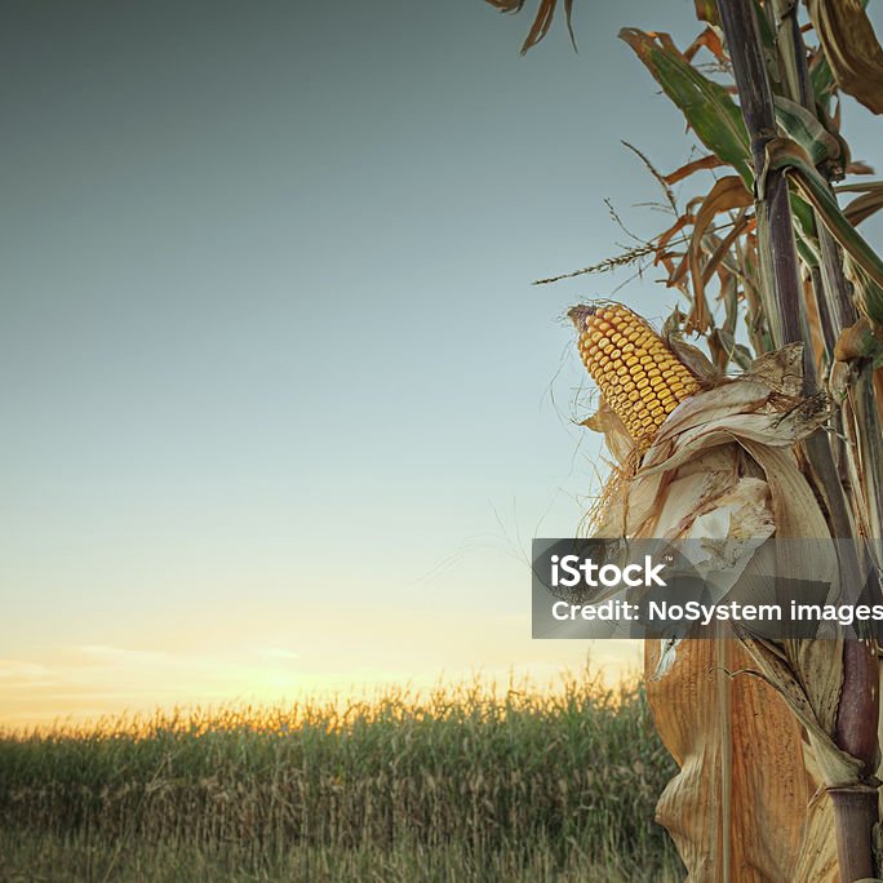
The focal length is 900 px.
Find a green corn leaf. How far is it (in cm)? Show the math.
Position in the image: (695, 100)
Opposite edges: (634, 29), (750, 185)
Size in the image = sqrt((750 - 634)^2 + (185 - 29)^2) = 194 px
Real size: about 13.4 cm
Depth = focal length * real size / size in the image = 900 * 13.4 / 194 = 62.2 cm
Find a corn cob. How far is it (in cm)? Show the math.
Position in the image: (631, 369)
Opposite edges: (585, 306), (664, 421)
Size in the image = sqrt((664 - 585)^2 + (421 - 306)^2) = 140 px
Real size: about 8.4 cm
Depth = focal length * real size / size in the image = 900 * 8.4 / 140 = 54.0 cm
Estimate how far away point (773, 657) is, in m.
0.451
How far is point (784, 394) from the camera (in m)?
0.455
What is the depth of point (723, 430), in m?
0.469
